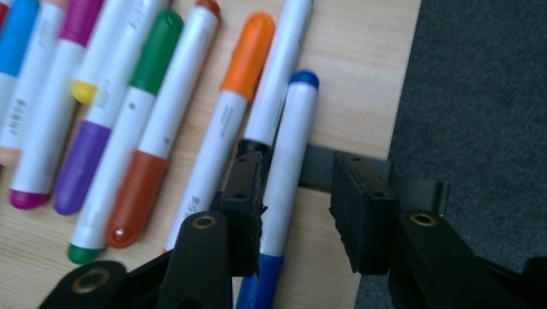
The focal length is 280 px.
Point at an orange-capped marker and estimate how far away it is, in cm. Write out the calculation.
Location: (238, 86)
Opposite edges: (207, 128), (235, 138)
Apparent span = √((235 - 207)² + (138 - 128)²) = 30 px
Actual span ≈ 1.4 cm
Depth = focal length × actual span / apparent span = 280 × 1.4 / 30 = 13.1 cm
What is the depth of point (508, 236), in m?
0.730
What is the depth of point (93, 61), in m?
0.146
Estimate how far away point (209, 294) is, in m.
0.048
